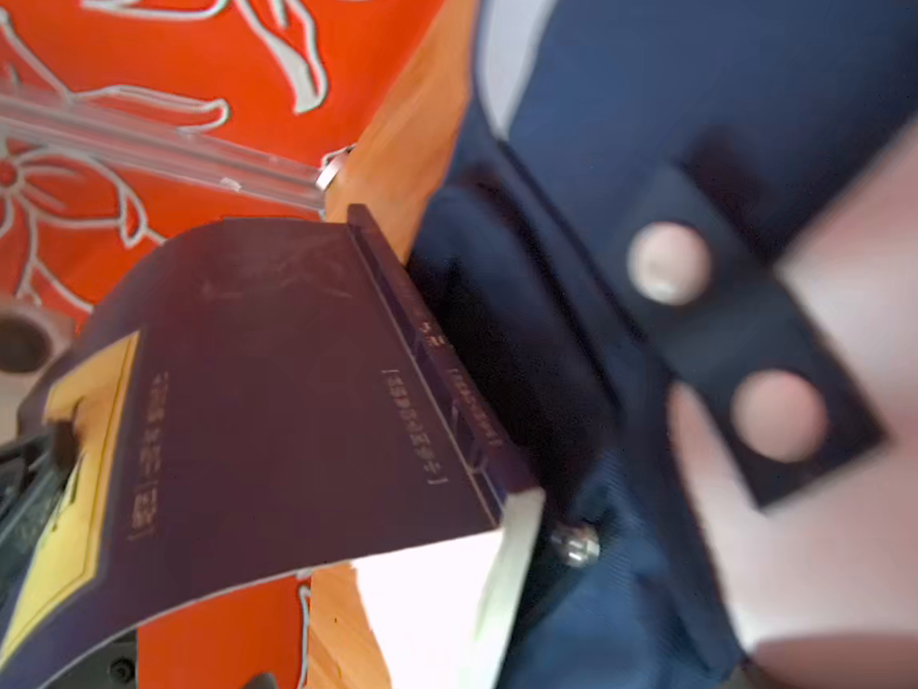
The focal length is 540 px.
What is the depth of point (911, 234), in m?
0.077
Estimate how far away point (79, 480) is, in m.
0.127
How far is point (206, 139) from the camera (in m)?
0.574
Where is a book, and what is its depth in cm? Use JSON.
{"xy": [292, 437], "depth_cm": 13.2}
